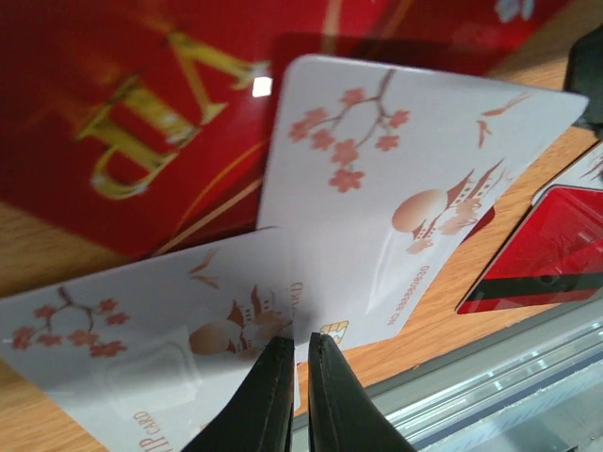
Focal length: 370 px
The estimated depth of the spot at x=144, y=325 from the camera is 7.1 cm.
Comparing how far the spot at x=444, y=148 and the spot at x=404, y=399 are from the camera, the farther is the spot at x=404, y=399.
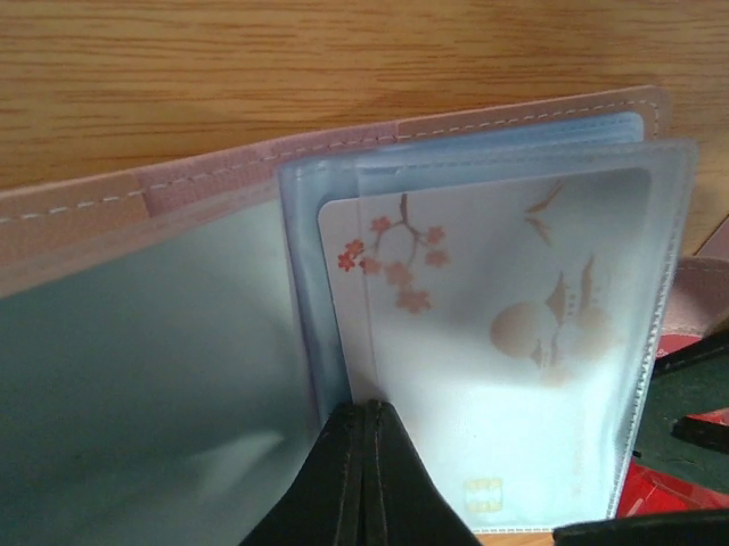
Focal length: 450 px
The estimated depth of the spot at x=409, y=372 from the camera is 8.8 cm.
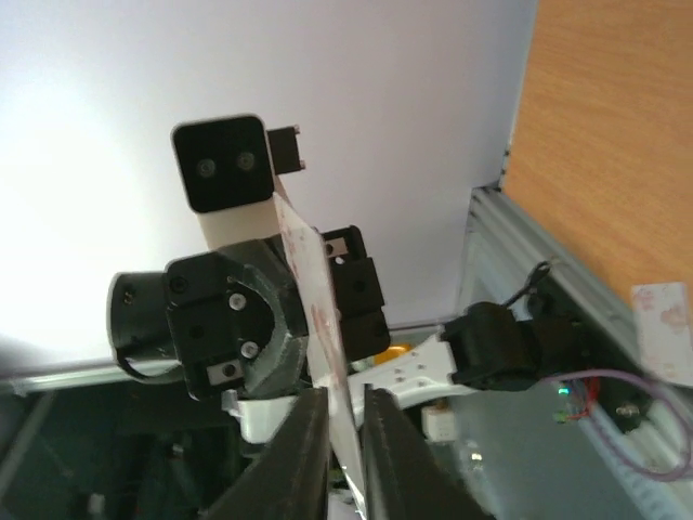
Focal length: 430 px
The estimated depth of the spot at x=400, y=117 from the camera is 61.6 cm.
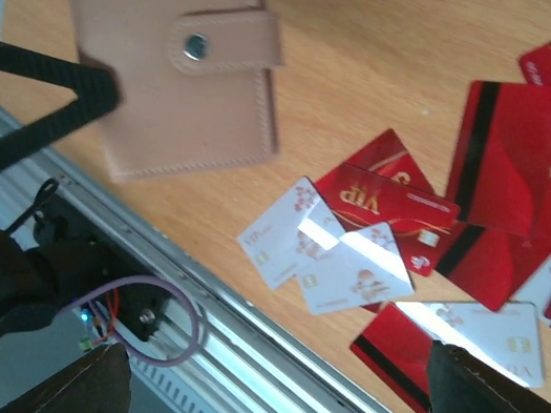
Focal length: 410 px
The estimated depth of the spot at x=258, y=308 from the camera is 35.5 cm.
